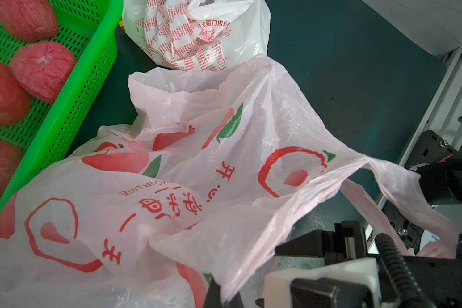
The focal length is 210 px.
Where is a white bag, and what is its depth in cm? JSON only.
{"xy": [198, 31], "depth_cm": 27.7}
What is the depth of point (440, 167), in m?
0.309
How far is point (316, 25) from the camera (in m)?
0.397
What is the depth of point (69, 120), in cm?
26.4
